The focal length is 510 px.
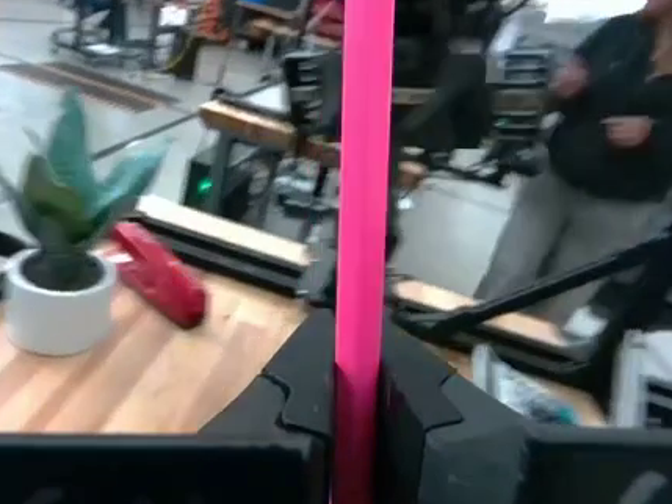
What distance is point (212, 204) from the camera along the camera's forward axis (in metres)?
1.896

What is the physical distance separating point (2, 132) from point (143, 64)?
92.31 inches

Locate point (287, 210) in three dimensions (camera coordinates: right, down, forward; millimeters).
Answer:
(-276, -232, 2827)

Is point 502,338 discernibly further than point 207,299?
Yes

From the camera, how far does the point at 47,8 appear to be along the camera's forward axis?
5.387 metres

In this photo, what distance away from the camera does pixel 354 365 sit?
0.080m

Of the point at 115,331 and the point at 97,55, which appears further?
the point at 97,55

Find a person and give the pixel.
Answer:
[644,102]

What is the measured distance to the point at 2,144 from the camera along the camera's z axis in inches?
118.75

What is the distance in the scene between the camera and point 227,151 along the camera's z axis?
1.812 metres

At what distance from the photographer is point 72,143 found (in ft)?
1.641

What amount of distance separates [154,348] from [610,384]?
591 mm

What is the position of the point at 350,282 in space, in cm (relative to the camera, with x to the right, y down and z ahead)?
(0.2, 0.5, 8.0)

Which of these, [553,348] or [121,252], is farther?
[553,348]

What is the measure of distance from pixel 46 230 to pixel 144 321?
175 mm

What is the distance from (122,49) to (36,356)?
18.146 feet

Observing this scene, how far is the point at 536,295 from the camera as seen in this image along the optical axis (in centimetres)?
67.3

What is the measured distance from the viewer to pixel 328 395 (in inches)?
2.71
